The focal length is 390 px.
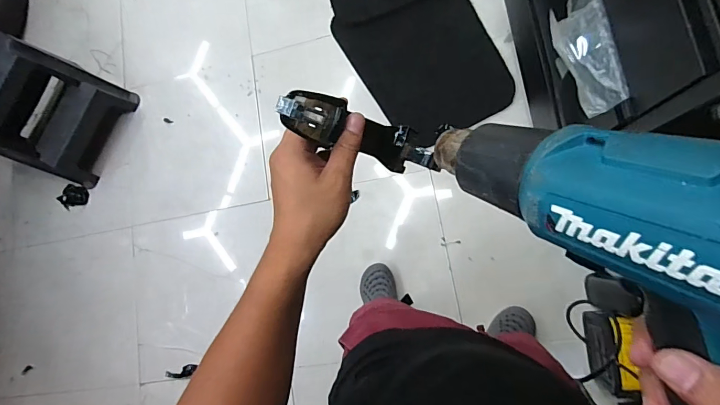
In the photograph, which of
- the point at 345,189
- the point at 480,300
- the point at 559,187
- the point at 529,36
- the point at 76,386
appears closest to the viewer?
the point at 559,187

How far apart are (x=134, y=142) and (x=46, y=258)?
605mm

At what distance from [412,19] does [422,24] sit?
40 mm

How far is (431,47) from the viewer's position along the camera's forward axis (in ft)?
4.425

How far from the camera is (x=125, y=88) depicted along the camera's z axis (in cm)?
145.7

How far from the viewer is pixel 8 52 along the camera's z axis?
113.3 centimetres

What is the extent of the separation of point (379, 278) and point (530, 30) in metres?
0.858

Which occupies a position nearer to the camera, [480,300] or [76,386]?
[480,300]

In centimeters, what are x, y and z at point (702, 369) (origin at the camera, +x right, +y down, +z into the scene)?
(16.0, 7.8, 20.0)

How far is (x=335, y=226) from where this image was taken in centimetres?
31.6

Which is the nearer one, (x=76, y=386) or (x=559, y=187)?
(x=559, y=187)

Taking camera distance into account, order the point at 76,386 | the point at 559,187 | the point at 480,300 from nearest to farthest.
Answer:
the point at 559,187 < the point at 480,300 < the point at 76,386

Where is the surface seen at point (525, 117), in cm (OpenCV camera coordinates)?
(52.5, -27.6, 127.8)

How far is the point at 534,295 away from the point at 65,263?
1731 millimetres

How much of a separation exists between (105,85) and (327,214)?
1484mm

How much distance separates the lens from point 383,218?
4.374 ft

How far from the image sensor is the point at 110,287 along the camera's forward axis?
1.473 meters

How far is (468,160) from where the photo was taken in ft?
0.904

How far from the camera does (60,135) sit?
1.333 meters

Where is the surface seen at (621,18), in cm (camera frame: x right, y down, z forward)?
(52.5, -37.4, 81.2)

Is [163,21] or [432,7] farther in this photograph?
[163,21]

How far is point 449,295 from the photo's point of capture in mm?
1281

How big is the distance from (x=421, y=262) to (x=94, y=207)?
128.4cm
